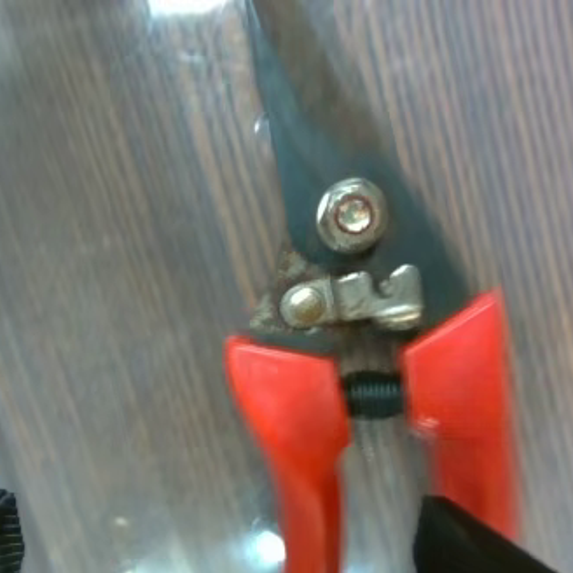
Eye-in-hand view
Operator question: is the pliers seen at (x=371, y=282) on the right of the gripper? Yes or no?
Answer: yes
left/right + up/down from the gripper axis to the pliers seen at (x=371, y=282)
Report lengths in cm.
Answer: 2.9 centimetres right; 3.3 centimetres up
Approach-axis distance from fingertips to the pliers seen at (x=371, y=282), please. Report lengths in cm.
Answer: 2.6 centimetres
